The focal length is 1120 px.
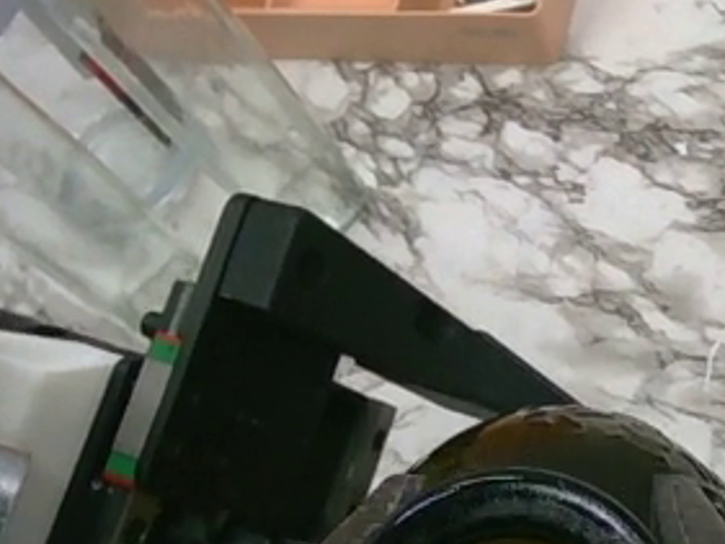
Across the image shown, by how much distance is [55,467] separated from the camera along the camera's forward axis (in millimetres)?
214

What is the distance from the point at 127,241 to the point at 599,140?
0.250 metres

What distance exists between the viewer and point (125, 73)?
55.2 cm

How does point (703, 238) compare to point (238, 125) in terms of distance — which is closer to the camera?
point (703, 238)

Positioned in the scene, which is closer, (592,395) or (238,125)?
(592,395)

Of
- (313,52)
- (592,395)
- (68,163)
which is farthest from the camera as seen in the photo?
(313,52)

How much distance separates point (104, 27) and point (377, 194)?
0.168 meters

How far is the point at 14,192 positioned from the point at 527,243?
0.241 meters

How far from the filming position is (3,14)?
22.69 inches

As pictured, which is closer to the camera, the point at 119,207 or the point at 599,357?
the point at 599,357

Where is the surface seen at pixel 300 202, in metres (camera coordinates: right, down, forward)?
(-0.030, -0.036, 0.621)

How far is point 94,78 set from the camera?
0.602 meters

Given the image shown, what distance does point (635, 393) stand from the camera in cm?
50.7

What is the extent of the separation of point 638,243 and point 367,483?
0.293m

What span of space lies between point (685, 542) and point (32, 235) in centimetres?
51.3

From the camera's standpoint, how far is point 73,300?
2.200ft

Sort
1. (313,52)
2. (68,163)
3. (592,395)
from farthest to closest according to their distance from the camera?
(313,52) > (68,163) > (592,395)

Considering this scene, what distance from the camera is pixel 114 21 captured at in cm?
49.4

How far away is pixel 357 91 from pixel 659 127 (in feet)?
0.594

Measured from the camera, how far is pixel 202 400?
0.225m

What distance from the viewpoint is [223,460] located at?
23.2 cm

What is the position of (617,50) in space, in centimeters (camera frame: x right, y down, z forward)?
(14.0, -12.1, 60.4)

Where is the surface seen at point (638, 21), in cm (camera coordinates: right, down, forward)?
(15.2, -13.7, 60.7)
